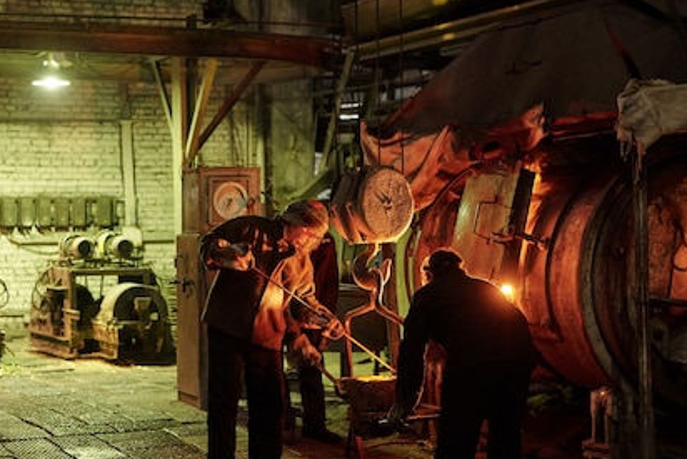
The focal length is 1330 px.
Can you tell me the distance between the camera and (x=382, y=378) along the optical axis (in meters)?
10.2

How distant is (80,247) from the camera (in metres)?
17.1

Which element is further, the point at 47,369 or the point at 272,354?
the point at 47,369

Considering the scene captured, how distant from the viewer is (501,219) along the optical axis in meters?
10.3

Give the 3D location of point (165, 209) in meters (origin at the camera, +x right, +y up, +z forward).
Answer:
(-2.70, 0.30, 20.13)

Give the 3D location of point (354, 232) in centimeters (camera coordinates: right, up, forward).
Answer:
(8, -2, 975)

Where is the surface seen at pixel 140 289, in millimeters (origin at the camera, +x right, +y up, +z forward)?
(-2481, -735, 16224)

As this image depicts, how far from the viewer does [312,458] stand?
1028 centimetres

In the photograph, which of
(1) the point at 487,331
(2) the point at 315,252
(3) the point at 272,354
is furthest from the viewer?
(2) the point at 315,252

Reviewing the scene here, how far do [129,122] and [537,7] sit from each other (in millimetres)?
9593

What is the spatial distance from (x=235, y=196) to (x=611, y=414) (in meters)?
4.92

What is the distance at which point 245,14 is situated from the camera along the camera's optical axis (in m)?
20.4

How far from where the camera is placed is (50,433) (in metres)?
11.2

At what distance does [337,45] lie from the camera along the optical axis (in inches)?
646

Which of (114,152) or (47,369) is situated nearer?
(47,369)

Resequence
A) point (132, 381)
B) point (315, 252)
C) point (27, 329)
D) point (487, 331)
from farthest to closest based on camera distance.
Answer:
point (27, 329), point (132, 381), point (315, 252), point (487, 331)

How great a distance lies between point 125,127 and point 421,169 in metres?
9.85

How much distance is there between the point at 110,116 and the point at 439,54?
5935 mm

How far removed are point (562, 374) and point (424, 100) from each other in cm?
274

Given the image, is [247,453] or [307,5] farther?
[307,5]

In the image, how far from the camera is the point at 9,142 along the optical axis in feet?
62.9

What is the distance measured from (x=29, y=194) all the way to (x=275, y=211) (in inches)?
142

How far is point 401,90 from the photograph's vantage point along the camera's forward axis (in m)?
19.7
